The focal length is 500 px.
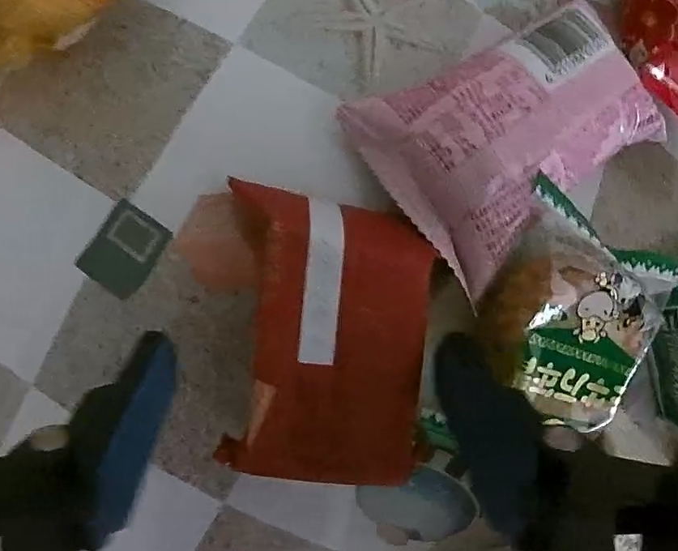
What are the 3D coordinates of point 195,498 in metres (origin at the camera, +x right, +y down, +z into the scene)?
(-0.040, 0.066, 0.131)

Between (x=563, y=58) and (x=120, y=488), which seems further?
(x=563, y=58)

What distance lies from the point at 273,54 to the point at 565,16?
94 mm

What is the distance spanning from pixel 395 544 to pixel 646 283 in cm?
10.8

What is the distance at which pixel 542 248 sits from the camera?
0.121 meters

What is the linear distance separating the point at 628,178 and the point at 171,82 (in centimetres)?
16.4

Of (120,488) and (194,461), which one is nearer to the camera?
(120,488)

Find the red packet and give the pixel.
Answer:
[335, 345]

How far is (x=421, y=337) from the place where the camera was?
4.66 inches

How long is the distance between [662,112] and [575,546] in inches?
7.13

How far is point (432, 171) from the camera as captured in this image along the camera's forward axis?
12.1 cm

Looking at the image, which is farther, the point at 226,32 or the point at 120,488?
the point at 226,32

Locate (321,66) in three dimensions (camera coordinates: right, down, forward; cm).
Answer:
(-0.5, -6.4, 14.4)

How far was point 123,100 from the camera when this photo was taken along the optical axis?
0.133 metres

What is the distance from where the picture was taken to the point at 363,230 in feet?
0.393

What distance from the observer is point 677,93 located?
13.2 centimetres

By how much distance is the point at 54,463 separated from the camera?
0.070 meters

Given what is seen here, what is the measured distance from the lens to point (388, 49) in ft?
0.486
